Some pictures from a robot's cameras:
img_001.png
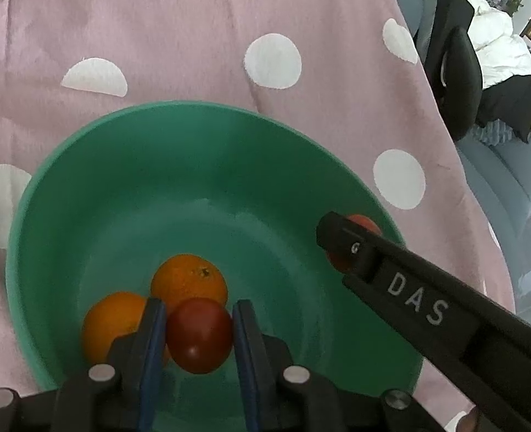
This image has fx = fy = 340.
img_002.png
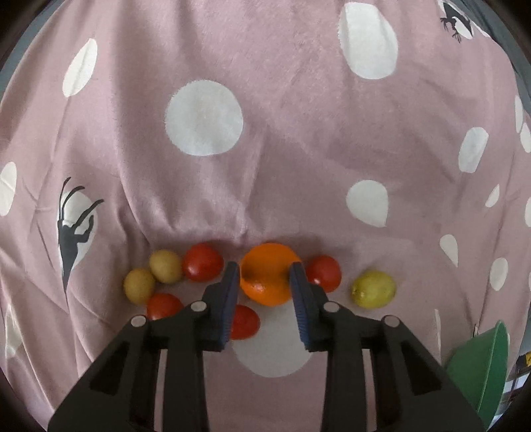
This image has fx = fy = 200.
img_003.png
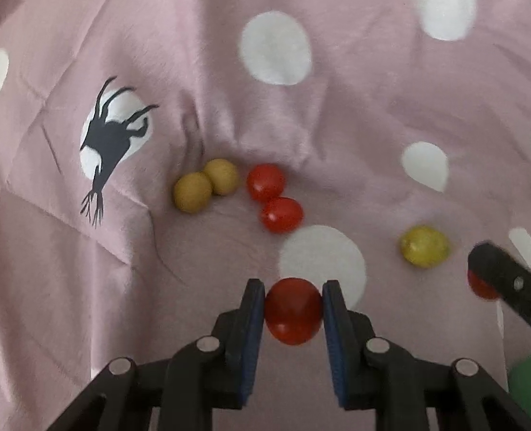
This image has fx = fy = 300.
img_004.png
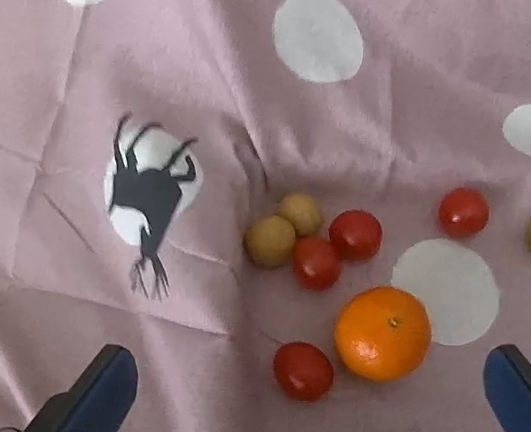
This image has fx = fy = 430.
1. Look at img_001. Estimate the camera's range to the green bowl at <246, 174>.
About 24.0 cm
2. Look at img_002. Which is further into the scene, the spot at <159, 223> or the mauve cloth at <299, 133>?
The mauve cloth at <299, 133>
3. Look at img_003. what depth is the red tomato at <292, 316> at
About 11.2 cm
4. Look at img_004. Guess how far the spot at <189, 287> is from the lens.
About 19.1 cm
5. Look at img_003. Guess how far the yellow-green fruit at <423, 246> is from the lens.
About 21.5 cm
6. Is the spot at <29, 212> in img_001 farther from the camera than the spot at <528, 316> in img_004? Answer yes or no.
No
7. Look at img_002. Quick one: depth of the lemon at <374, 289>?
About 14.2 cm
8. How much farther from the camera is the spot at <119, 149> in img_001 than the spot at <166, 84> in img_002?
4.4 cm
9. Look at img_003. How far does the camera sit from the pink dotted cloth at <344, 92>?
About 25.2 cm
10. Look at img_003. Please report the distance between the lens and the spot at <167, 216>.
About 18.6 cm
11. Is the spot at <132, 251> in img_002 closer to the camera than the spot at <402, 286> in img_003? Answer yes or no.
Yes
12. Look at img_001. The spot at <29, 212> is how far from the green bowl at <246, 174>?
About 15.5 cm
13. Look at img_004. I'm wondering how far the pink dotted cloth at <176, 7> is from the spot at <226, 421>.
About 23.5 cm
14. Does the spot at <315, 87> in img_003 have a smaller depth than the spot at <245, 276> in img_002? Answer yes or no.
No
